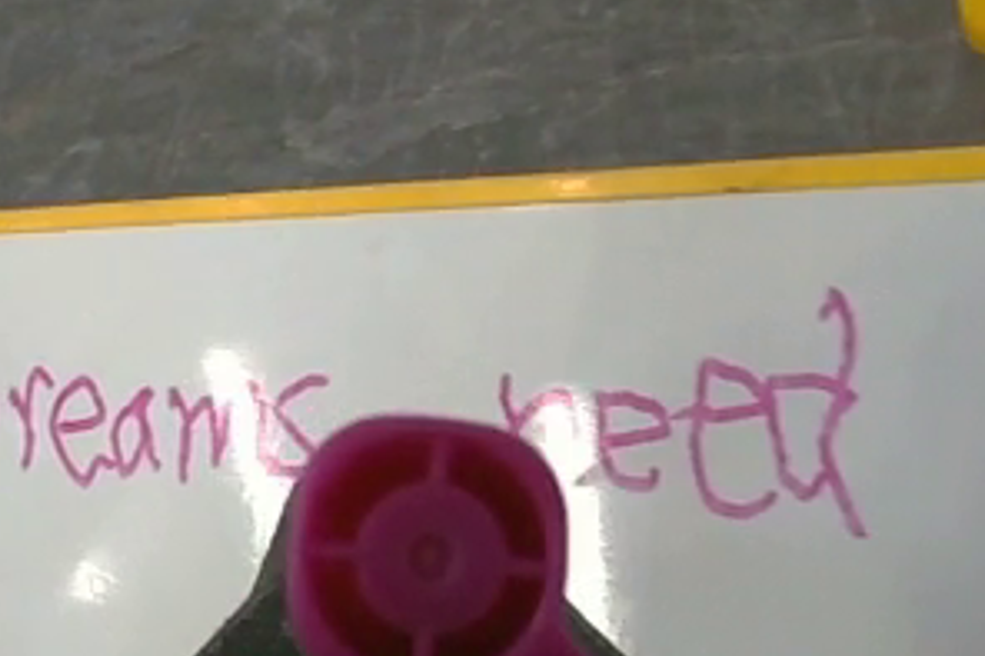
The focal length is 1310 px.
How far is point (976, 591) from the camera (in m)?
0.220
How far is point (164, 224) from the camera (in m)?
0.289
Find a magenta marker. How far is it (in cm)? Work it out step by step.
Position in the image: (430, 557)
Edge pixels: (288, 567), (564, 583)
Size in the image = √((564 - 288)² + (583 - 567)²) = 276 px
Real size ≈ 1.5 cm
Distance from the camera = focal length × real size / size in the image = 1310 × 1.5 / 276 = 7.1 cm
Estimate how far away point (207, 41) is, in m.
0.608
